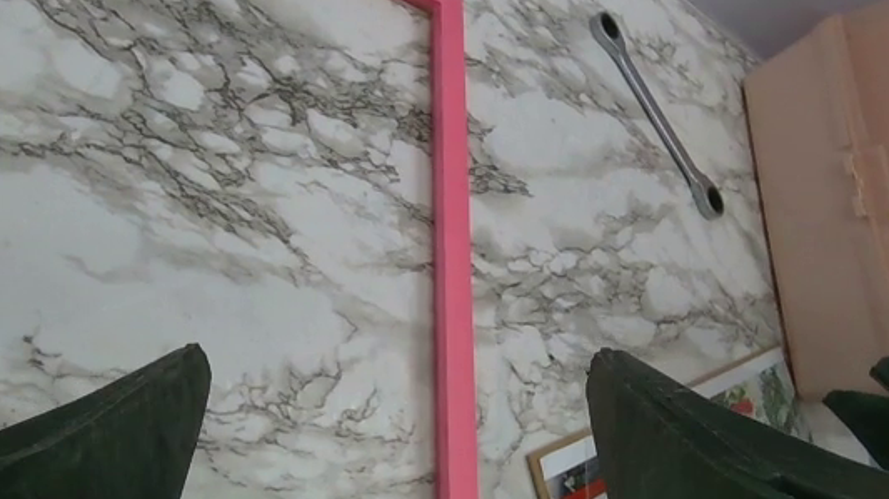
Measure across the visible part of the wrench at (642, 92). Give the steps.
Physical size ≈ 23.3 cm
Edges: (595, 14), (718, 216)
Apparent size = √((718 − 595)² + (216 − 14)²) = 237 px
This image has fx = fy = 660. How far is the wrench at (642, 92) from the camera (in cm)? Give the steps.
Depth = focal length × physical size / apparent size = 660 × 23.3 / 237 = 64.9 cm
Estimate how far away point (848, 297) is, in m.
0.632
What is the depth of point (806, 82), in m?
0.704
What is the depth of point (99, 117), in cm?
30.4
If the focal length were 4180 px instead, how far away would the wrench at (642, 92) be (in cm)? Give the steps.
Depth = focal length × physical size / apparent size = 4180 × 23.3 / 237 = 410.9 cm
